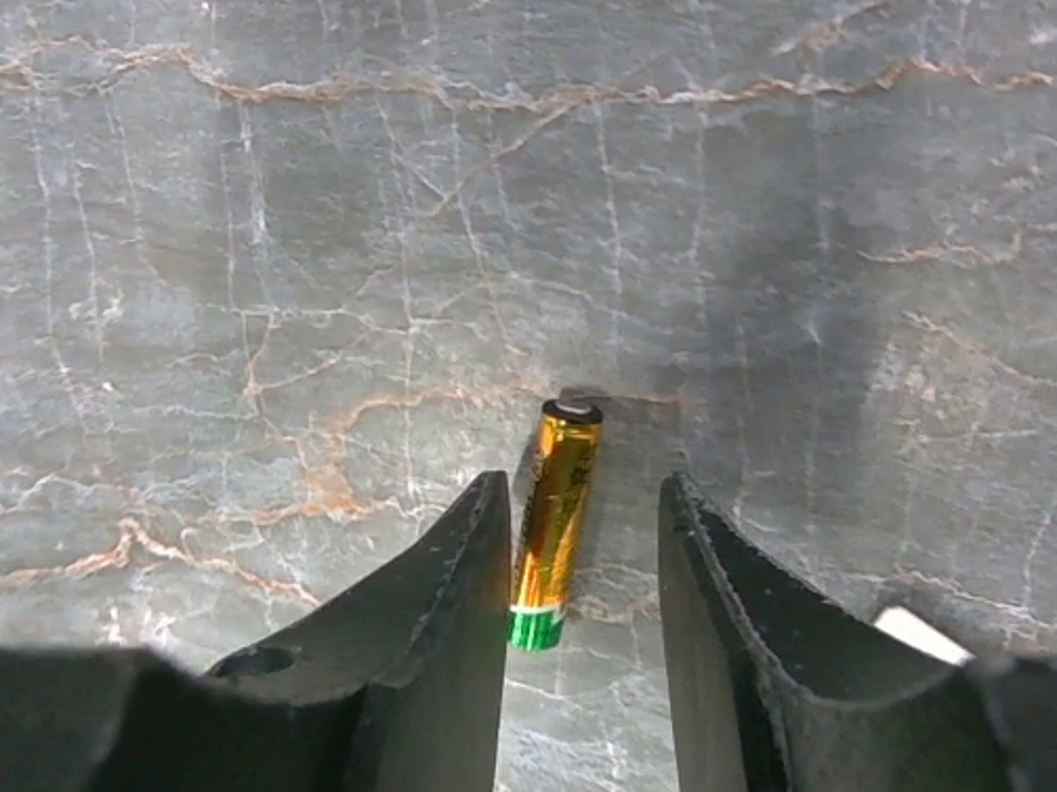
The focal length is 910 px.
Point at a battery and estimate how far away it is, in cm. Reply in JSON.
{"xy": [570, 417], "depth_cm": 15.0}
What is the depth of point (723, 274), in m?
0.144
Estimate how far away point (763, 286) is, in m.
0.143
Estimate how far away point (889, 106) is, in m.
0.133
